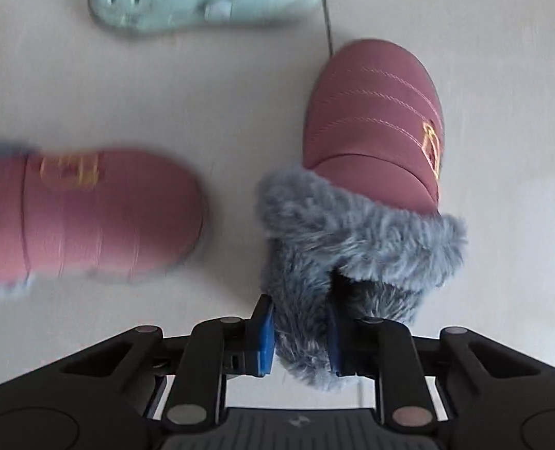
**Distance of the spot at (x=207, y=291) from the lens?**
Roughly 9.5 in

**How far do you reckon the spot at (x=326, y=279) is from the spot at (x=149, y=191)?**
Roughly 5.1 in

**Of the two, the spot at (x=331, y=142) and the spot at (x=485, y=199), which is closest to the camera?**
The spot at (x=331, y=142)

**What's the camera's distance to the spot at (x=478, y=328)?**
Roughly 9.1 in

**Distance of the spot at (x=149, y=191) from the lens?**
Roughly 7.8 in

**depth from camera for the spot at (x=336, y=287)**
Roughly 4.1 in

